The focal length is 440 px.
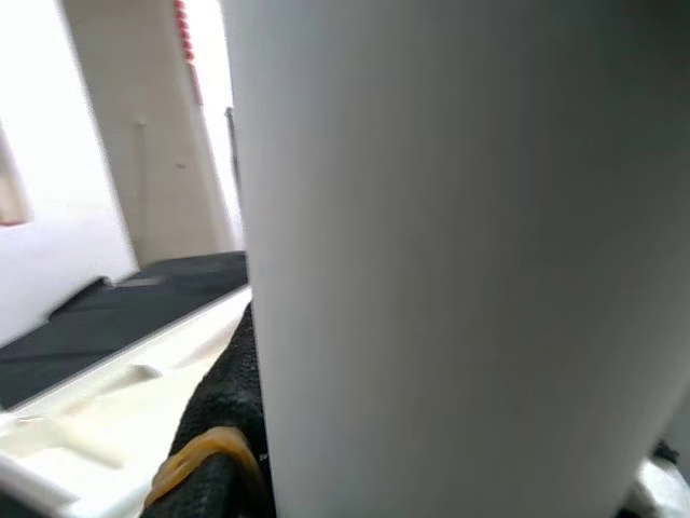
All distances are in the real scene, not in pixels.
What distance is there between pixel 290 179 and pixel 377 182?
1.2 cm

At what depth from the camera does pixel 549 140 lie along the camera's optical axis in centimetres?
4.4

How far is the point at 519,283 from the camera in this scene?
1.91 inches

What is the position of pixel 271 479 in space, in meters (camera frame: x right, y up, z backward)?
(-0.011, -0.035, -0.067)

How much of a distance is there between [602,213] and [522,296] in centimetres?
1.2

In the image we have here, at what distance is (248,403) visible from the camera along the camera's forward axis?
0.221 feet

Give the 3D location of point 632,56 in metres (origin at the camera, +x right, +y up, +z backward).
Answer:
(0.028, 0.019, -0.042)

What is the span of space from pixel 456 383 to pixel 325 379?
17mm

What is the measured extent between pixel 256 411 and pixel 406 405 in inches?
1.01

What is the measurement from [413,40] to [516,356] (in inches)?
1.45

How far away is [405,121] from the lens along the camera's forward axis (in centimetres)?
4.5

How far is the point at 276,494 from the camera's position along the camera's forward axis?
6.7cm

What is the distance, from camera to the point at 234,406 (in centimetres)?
6.7

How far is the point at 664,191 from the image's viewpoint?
47mm

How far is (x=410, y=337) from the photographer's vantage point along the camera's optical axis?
52mm

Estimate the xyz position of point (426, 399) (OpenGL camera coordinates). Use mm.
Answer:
(10, -18, -54)

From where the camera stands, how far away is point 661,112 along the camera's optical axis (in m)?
0.044
